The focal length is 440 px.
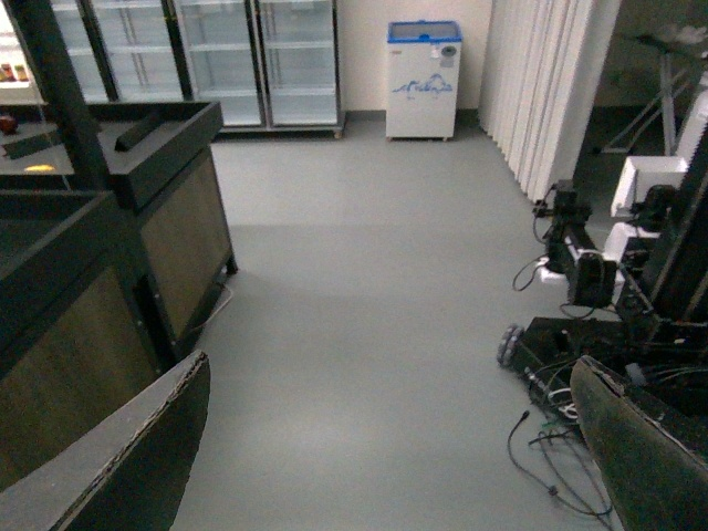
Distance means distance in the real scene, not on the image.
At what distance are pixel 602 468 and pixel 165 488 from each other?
0.086 metres

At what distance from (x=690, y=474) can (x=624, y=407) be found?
0.048 ft

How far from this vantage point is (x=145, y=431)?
0.240ft

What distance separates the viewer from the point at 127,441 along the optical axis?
0.229ft

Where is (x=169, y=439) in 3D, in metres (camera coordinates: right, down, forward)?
(-0.034, 0.031, 0.081)

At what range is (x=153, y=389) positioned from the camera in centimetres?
8.3

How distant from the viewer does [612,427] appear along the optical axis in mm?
86

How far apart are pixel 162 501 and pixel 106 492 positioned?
0.058 ft

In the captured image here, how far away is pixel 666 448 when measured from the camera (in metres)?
0.074

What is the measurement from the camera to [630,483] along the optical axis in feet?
0.269

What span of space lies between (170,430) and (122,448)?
0.50 inches

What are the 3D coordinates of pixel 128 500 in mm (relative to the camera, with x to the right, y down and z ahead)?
(-36, 37, 70)

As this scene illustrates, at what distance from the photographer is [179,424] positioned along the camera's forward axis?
0.084m

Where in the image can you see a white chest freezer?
(423, 77)

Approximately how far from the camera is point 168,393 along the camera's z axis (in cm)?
8.2
